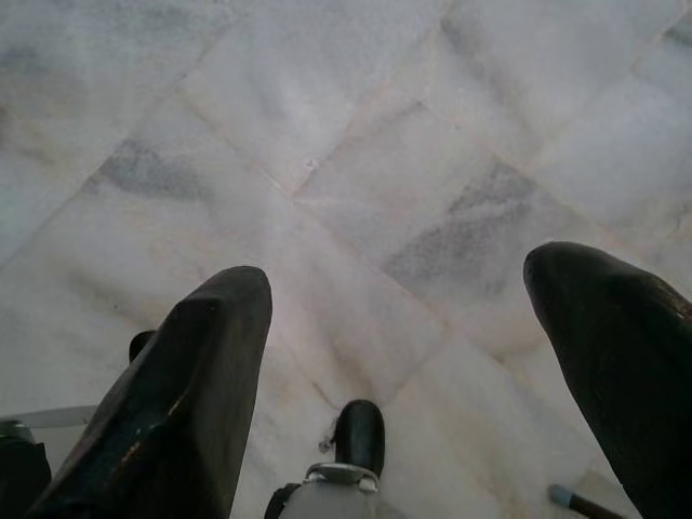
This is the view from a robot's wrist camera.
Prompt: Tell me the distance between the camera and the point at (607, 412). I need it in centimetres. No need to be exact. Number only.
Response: 7

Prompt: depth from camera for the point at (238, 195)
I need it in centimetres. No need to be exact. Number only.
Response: 70

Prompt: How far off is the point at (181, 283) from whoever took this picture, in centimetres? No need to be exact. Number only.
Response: 70

